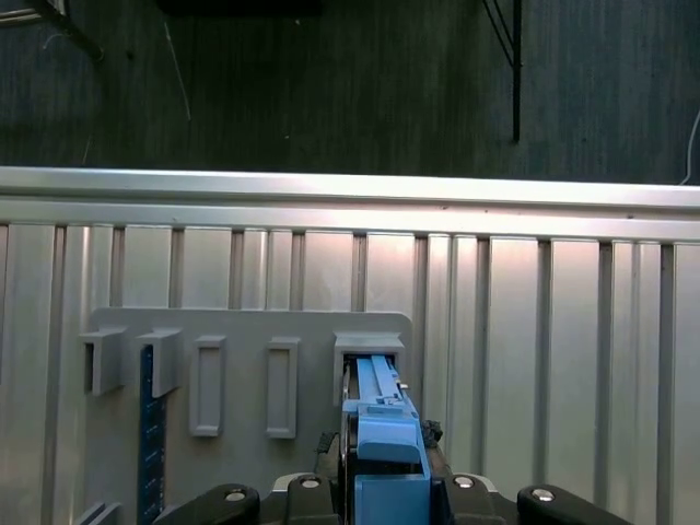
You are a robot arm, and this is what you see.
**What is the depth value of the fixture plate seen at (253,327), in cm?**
27.0

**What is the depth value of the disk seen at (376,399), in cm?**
15.9

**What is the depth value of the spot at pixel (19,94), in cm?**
113.1

